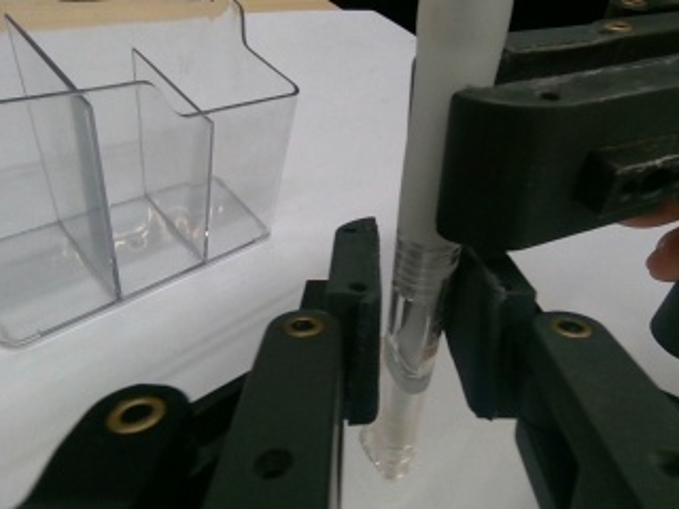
Q: Camera-to-white sheet located at (x=353, y=128) range (mm)?
A: About 353 millimeters
Q: What's the range from the camera to the point at (x=529, y=420) (mm)?
A: About 74 millimeters
Q: Let me know the depth of the pen located at (x=419, y=266). (Unit: mm)
A: About 86 millimeters
Q: camera to the point at (x=315, y=37) distance pls
(Unit: mm)
A: About 450 millimeters
